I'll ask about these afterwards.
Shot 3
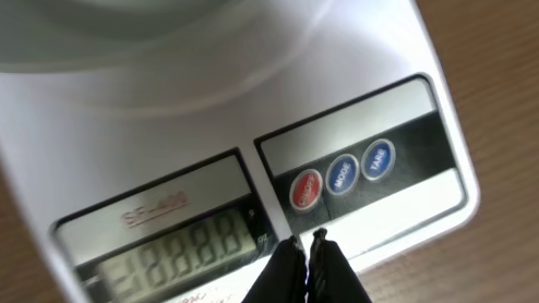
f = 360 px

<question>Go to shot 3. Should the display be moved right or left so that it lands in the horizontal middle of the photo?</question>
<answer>Right</answer>
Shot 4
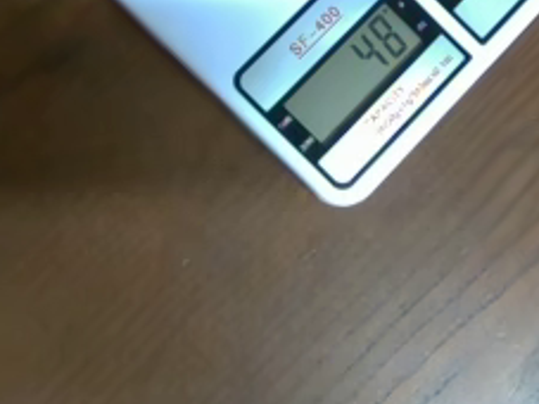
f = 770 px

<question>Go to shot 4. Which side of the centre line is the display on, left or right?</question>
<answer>Right</answer>
